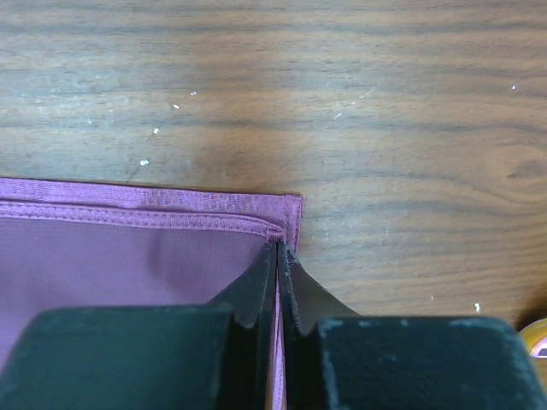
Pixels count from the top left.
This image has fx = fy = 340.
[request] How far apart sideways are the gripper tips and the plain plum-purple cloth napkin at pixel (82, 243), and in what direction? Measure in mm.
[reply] left: 85 mm
